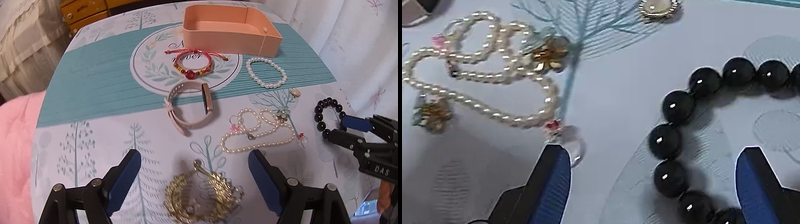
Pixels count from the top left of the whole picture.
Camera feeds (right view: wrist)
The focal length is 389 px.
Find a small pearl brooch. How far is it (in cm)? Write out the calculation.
Position in the image: (658, 8)
Endpoints: (638, 7), (680, 7)
Apparent span = 680 − 638 = 42 px
Real span ≈ 2.2 cm
Depth = focal length × real span / apparent span = 389 × 2.2 / 42 = 20.4 cm
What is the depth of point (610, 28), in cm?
20.0
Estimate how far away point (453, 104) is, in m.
0.19
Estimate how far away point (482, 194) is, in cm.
16.5
